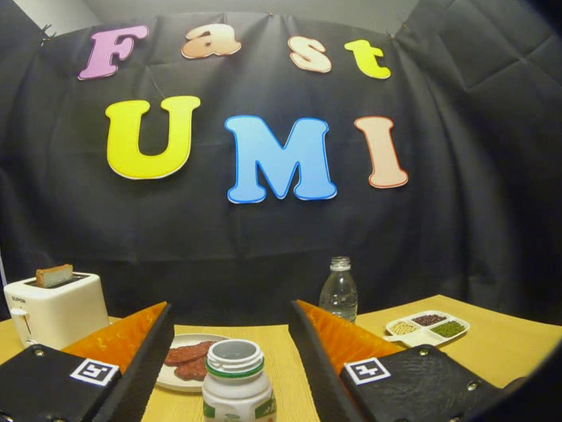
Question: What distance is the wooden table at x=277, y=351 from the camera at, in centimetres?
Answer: 43.3 cm

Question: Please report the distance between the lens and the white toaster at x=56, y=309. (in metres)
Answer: 0.252 m

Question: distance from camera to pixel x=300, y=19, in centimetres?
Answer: 85.5 cm

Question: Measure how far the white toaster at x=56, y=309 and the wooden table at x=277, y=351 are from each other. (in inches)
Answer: 15.4 in

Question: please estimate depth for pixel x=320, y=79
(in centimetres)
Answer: 82.3 cm

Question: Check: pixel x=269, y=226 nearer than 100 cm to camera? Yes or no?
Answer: Yes

